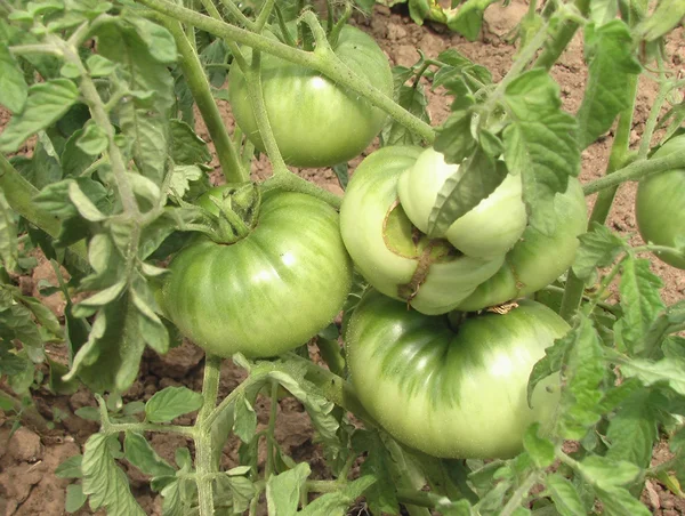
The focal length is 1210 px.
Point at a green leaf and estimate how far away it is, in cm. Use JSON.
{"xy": [540, 144], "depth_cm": 44.6}
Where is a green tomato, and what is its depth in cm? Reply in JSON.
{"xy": [452, 376], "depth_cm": 58.0}
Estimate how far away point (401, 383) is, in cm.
59.1
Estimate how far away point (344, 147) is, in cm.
65.3
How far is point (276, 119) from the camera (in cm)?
64.3
